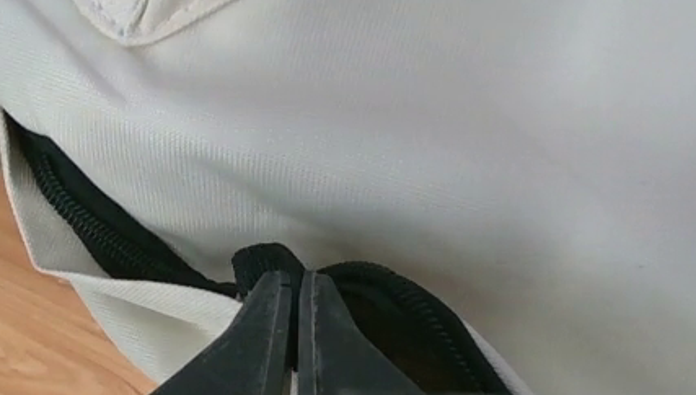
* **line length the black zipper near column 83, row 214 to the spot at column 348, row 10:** 8.5 cm
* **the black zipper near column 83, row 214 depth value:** 17.5 cm
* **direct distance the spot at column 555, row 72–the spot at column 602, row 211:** 3.7 cm
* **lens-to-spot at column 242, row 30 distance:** 17.2 cm
